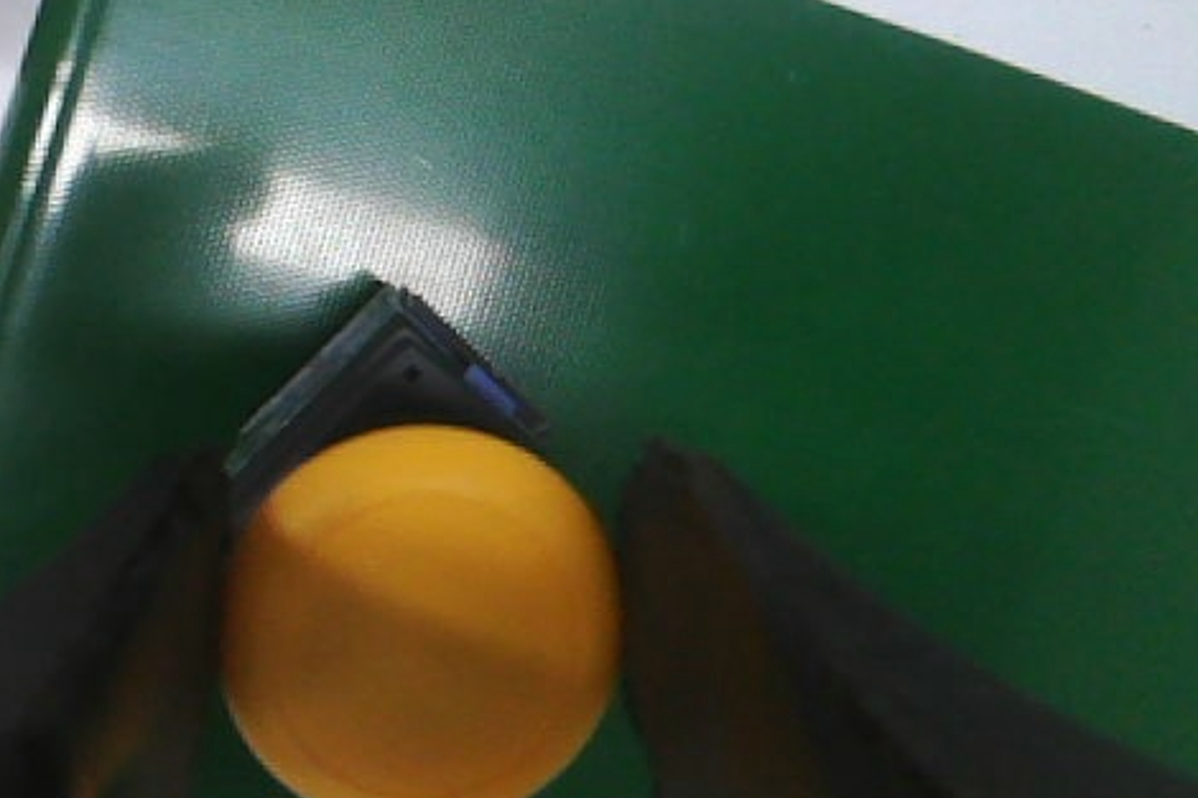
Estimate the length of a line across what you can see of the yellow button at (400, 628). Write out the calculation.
Physical size ~ 3.9 cm
Opposite edges: (225, 628), (618, 628)
Size in the image = 618 - 225 = 393 px
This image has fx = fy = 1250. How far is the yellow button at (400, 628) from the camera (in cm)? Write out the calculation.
Distance = focal length * physical size / size in the image = 1250 * 3.9 / 393 = 12.4 cm
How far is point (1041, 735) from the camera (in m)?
0.07
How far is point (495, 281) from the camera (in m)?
0.19
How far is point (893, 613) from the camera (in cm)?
9.1
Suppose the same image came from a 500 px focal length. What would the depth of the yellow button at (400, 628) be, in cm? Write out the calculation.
Distance = focal length * physical size / size in the image = 500 * 3.9 / 393 = 5.0 cm
